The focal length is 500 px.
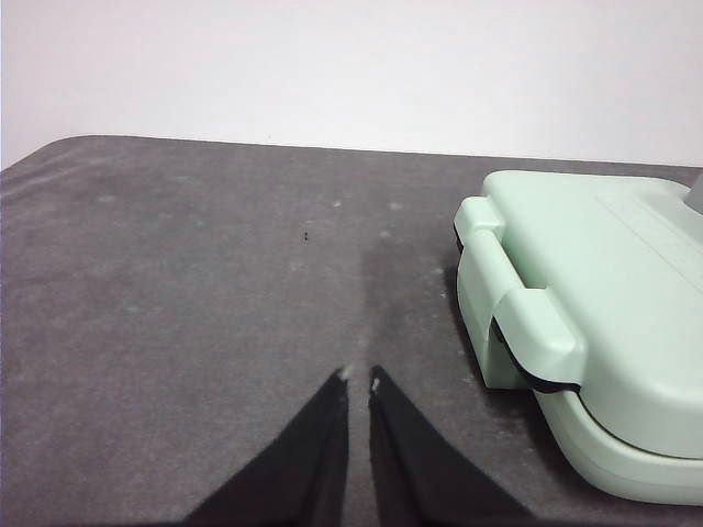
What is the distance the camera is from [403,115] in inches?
27.21

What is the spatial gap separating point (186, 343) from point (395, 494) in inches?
10.61

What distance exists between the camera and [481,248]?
0.32m

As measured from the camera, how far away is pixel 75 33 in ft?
2.04

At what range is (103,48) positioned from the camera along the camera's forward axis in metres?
0.63

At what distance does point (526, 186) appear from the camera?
36.9 centimetres

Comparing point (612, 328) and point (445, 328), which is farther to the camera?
point (445, 328)

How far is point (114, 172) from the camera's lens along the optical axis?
0.58m

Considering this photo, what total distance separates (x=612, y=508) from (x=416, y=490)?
21.9 centimetres

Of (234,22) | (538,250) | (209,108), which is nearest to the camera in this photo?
(538,250)

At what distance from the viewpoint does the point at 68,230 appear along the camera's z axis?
45.2 cm

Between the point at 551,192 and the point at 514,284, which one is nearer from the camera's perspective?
the point at 514,284

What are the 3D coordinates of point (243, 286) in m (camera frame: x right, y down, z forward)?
(-0.091, 0.017, 0.389)

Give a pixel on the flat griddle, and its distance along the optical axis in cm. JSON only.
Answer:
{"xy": [615, 298], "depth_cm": 24.3}

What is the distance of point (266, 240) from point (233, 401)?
0.20 meters

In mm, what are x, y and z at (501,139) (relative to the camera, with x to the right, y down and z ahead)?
(202, -178, 715)

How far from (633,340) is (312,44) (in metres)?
0.56

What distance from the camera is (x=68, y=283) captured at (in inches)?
14.88
